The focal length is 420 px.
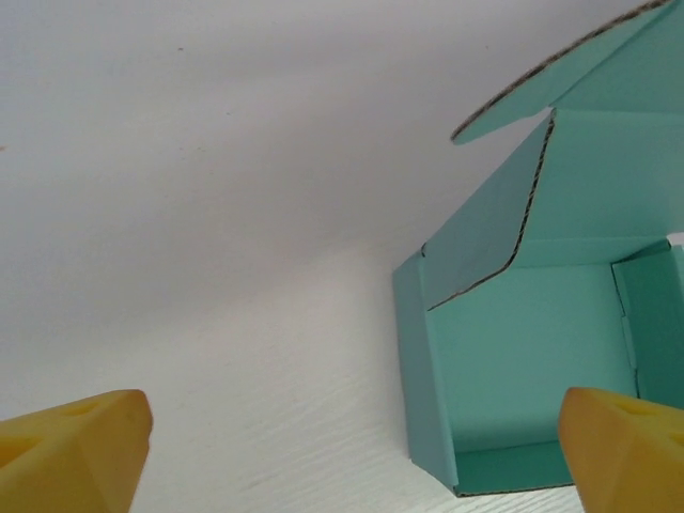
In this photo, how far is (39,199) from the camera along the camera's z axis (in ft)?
0.699

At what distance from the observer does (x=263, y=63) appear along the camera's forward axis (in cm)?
25.2

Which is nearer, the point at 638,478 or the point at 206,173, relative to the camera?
the point at 638,478

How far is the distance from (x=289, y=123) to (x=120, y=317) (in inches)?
5.53

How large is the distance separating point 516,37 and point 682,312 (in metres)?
0.205

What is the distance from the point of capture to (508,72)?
11.19 inches

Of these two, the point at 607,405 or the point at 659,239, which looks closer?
the point at 607,405

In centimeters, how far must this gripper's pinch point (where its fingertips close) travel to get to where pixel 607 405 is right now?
5.1

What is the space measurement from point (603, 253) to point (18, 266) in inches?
12.00

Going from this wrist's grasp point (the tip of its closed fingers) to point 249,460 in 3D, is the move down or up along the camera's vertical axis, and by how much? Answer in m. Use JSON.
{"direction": "down", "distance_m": 0.064}

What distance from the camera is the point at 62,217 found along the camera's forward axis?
0.699 feet

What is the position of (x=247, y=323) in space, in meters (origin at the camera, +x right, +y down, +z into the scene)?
(-0.047, 0.035, 0.218)

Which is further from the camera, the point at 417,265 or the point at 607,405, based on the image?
the point at 417,265

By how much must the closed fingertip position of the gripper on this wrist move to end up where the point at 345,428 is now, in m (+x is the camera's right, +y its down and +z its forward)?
(0.002, 0.053, 0.121)

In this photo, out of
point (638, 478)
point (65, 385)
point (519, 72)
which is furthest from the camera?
point (519, 72)

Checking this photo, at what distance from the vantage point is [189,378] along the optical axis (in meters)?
0.207

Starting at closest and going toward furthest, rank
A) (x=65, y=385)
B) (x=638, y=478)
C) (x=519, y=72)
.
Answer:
(x=638, y=478), (x=65, y=385), (x=519, y=72)

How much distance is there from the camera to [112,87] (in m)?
0.232

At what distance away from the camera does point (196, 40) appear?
24.7 centimetres

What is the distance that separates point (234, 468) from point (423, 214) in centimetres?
17.0

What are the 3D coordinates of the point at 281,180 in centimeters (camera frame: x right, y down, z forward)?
(-3.2, -4.3, 23.8)

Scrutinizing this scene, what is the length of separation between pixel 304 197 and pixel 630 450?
0.193m

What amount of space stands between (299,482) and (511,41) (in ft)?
1.012

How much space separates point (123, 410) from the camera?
0.085 m

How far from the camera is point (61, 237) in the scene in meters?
0.211

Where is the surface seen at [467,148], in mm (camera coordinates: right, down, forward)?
(82, -69, 265)

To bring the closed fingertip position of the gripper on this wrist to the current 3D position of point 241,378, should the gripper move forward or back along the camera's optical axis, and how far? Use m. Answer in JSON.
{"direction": "forward", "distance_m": 0.118}
